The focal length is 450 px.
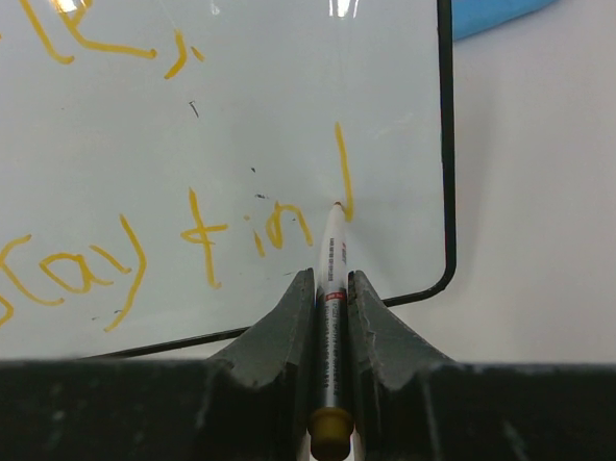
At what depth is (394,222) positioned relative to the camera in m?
0.221

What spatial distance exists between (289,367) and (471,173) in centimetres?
27.6

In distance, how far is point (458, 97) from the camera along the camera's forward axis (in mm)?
338

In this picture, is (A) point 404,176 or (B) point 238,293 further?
(B) point 238,293

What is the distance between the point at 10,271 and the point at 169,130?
11.5 centimetres

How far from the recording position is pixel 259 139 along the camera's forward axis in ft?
0.654

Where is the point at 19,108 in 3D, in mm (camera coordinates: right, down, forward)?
(-118, -50, 191)

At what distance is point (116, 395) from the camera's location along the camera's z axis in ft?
0.110

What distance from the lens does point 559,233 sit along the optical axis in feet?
0.957

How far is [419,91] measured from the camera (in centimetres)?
18.8

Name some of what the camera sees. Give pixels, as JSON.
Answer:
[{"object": "slim white marker", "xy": [336, 231]}]

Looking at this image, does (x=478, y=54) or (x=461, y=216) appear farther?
(x=478, y=54)

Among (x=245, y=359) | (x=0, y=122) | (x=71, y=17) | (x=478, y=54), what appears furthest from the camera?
(x=478, y=54)

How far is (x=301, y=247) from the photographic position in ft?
0.749

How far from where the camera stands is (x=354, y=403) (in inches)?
3.50

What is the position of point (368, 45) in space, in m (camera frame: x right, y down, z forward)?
(0.024, -0.074, 0.178)

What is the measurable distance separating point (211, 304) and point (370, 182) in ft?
0.357

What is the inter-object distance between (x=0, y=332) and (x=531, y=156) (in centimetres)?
35.1
